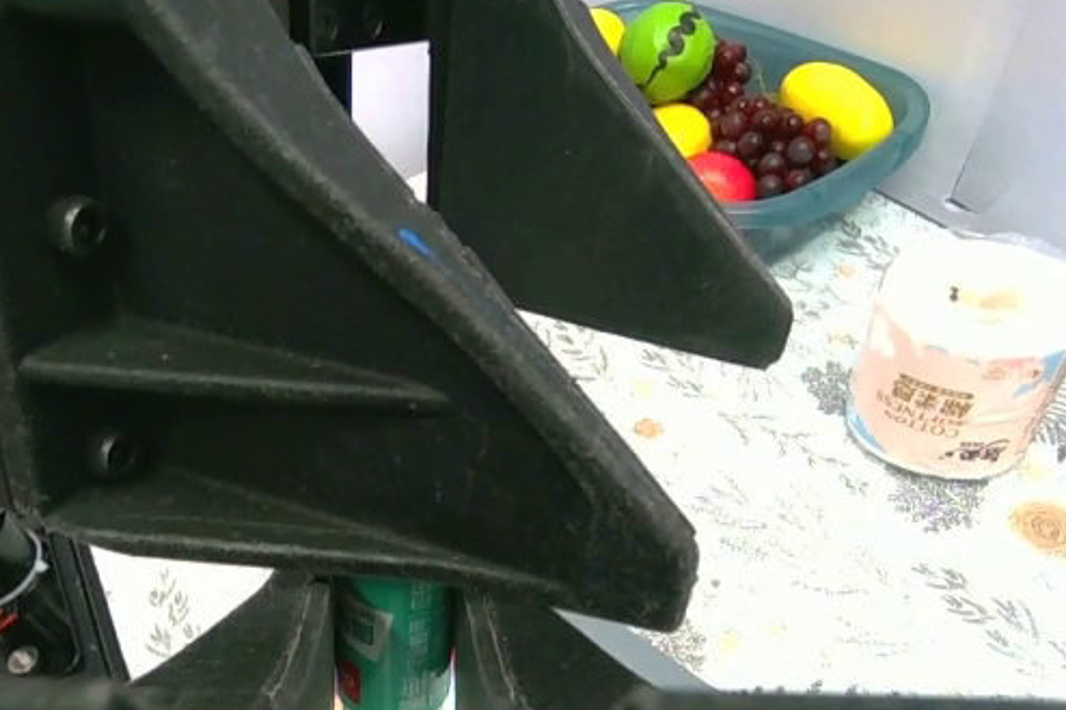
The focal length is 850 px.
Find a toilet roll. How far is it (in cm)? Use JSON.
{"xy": [982, 322], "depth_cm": 47.0}
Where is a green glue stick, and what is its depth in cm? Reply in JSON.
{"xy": [393, 644], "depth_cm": 11.3}
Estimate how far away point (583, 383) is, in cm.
63.5
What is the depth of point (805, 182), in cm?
64.6
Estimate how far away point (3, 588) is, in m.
0.562
